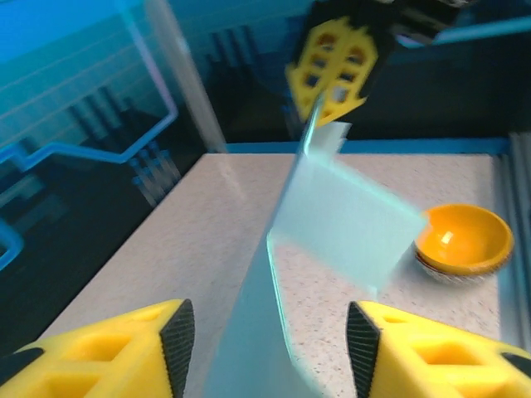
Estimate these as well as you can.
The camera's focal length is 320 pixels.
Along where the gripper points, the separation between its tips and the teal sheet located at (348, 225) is 0.9 inches.
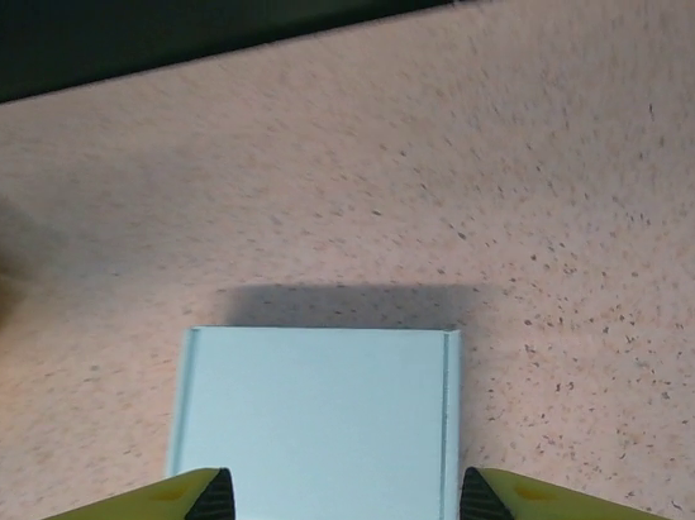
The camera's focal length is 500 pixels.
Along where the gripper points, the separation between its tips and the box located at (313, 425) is 5.2 inches.
